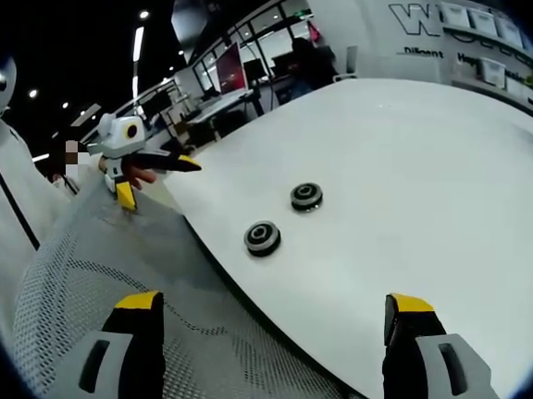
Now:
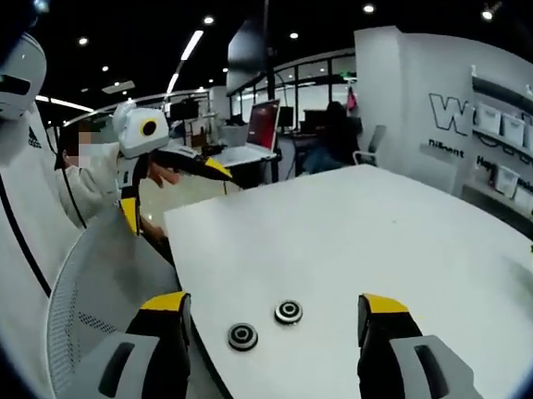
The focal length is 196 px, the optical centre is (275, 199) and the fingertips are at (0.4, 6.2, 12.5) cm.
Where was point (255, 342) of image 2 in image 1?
[276, 239]
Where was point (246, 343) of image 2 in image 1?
[266, 241]
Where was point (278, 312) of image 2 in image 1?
[294, 199]
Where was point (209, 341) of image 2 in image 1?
[225, 258]
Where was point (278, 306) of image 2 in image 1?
[292, 192]
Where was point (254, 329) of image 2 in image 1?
[272, 224]
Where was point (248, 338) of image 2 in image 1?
[267, 235]
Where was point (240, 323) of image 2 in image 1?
[255, 223]
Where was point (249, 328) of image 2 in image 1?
[266, 224]
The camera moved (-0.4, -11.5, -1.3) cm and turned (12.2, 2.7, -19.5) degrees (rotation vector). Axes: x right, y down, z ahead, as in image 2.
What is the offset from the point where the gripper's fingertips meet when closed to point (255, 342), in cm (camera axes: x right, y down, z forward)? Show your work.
In image 1: (276, 239)
Lens distortion: too large to triangulate
Estimated depth ≈ 22.2 cm
Right of the camera ≈ -2.8 cm
Down from the camera ≈ 20.1 cm
From the fingertips = (right, down, depth) - fingertips = (-2.8, 20.1, 22.2) - (0.4, 6.2, 12.5) = (-3.2, 13.9, 9.7) cm
Would closing now pinch that exact spot? no
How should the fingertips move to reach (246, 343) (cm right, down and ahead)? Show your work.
In image 1: (266, 241)
Lens distortion: too large to triangulate
Estimated depth ≈ 21.5 cm
Right of the camera ≈ -3.9 cm
Down from the camera ≈ 19.8 cm
From the fingertips = (right, down, depth) - fingertips = (-3.9, 19.8, 21.5) - (0.4, 6.2, 12.5) = (-4.3, 13.6, 9.0) cm
Would closing now pinch that exact spot? no
